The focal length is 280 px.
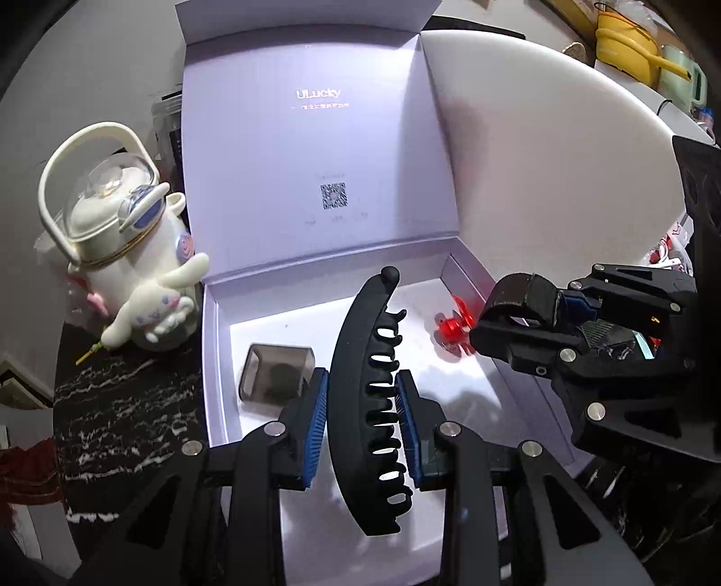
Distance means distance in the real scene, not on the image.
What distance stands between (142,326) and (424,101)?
0.947 ft

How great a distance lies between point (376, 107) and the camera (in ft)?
0.610

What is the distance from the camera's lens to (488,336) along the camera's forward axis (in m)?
0.113

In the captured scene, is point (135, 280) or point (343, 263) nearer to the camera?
point (135, 280)

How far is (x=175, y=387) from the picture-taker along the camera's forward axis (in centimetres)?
19.0

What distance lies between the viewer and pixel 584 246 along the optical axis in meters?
0.181

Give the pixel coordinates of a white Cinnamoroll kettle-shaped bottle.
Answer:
(121,243)

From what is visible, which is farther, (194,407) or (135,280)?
(194,407)

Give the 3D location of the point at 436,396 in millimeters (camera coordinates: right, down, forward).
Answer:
(60, 71, 201)

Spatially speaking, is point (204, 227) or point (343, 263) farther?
point (343, 263)

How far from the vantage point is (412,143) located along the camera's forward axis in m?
0.202

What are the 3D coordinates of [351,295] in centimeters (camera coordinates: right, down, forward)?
(-0.7, -0.8, 25.3)

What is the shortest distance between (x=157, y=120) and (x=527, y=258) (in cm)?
35.5

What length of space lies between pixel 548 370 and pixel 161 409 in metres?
0.263

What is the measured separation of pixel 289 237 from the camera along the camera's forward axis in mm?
196

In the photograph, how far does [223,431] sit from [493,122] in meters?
0.289

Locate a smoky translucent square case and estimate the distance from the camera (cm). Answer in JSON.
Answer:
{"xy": [277, 376], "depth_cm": 16.9}

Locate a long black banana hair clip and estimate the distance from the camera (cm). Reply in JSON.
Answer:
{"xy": [367, 401], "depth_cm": 10.7}

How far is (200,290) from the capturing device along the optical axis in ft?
0.620

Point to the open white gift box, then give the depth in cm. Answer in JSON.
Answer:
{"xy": [212, 360], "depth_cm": 15.9}

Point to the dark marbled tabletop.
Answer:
(121, 414)

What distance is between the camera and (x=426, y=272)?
0.868 ft
